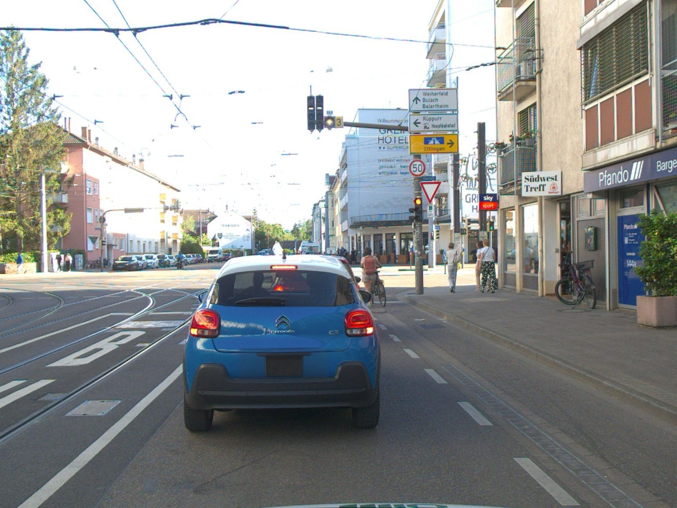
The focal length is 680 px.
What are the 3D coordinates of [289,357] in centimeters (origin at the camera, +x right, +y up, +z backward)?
(-40, -80, -556)

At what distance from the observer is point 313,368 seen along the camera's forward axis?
18.0 ft

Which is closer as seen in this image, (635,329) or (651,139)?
(635,329)

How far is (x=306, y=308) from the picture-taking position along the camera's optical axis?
5.66m

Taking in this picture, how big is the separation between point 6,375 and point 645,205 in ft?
37.9

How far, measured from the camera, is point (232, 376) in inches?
216

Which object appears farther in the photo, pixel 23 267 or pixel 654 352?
pixel 23 267

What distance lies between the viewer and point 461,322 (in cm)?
1441

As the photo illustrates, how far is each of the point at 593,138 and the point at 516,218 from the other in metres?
7.05

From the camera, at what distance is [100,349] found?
36.0 ft

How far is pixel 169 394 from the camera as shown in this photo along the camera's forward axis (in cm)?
753

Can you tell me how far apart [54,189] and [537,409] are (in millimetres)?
61431

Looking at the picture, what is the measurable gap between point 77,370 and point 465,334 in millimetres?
6883

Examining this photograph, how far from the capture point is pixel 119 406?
7.02 m

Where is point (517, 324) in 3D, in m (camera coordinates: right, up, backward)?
(3.39, -1.26, -12.86)

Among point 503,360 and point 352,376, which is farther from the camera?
point 503,360

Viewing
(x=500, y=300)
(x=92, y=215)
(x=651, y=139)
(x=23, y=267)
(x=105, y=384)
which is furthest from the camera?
(x=92, y=215)

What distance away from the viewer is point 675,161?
37.0ft

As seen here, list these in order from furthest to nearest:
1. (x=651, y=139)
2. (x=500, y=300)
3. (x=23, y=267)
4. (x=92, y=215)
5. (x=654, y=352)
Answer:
(x=92, y=215) > (x=23, y=267) > (x=500, y=300) > (x=651, y=139) > (x=654, y=352)

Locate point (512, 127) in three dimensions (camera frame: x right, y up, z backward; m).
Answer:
(5.54, 3.83, -21.56)

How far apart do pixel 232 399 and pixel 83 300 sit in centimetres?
1865

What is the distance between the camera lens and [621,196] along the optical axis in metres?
14.5

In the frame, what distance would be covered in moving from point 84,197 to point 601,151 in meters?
63.6
